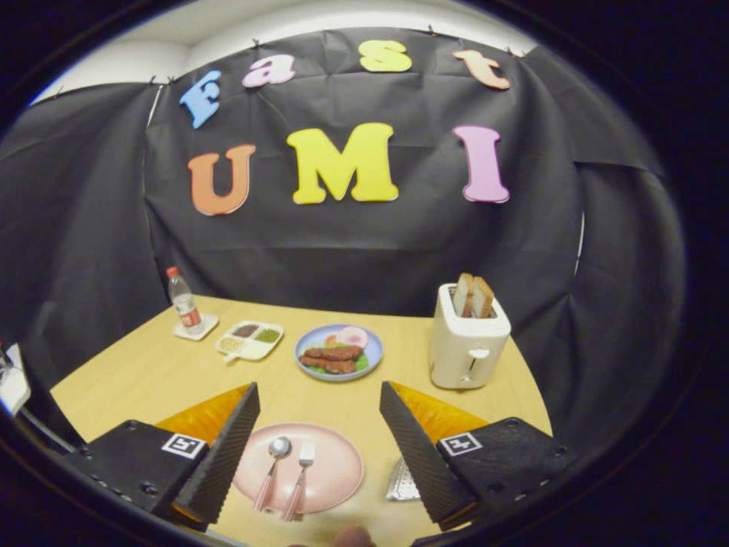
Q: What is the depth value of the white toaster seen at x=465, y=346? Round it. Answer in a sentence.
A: The estimated depth of the white toaster seen at x=465, y=346 from the camera is 0.36 meters.
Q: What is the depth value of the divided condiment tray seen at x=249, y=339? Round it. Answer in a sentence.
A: The estimated depth of the divided condiment tray seen at x=249, y=339 from the camera is 0.53 meters.
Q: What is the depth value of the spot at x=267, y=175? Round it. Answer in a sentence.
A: The estimated depth of the spot at x=267, y=175 from the camera is 0.72 meters.
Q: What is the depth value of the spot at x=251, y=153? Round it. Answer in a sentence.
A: The estimated depth of the spot at x=251, y=153 from the camera is 0.69 meters.
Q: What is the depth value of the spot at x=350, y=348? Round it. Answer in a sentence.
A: The estimated depth of the spot at x=350, y=348 from the camera is 0.51 meters.
